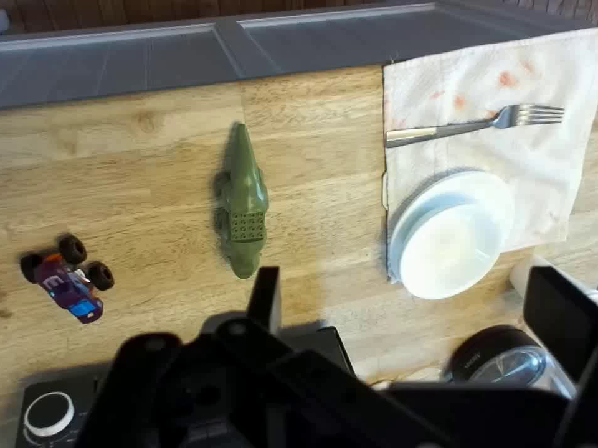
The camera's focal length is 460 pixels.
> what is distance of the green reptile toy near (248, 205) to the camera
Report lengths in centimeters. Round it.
Maybe 42 cm.
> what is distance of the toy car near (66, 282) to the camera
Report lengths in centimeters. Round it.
Maybe 43 cm.
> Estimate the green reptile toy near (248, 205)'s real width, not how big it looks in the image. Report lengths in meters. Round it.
I'd say 0.05 m.
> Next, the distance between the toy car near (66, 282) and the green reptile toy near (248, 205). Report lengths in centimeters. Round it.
About 19 cm apart.
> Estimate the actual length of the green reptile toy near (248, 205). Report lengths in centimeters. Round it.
Roughly 16 cm.
